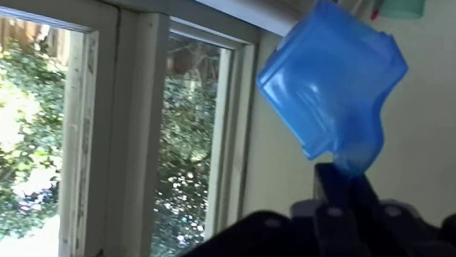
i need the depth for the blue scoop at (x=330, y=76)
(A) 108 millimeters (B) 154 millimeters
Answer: (B) 154 millimeters
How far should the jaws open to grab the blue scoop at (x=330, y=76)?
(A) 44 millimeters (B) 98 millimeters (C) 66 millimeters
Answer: (A) 44 millimeters
